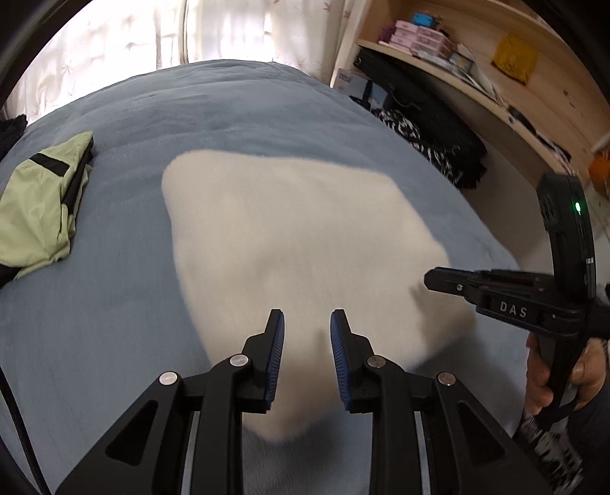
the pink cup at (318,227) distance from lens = No pink cup in this image
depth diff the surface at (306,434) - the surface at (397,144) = -410 mm
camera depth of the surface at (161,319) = 209 mm
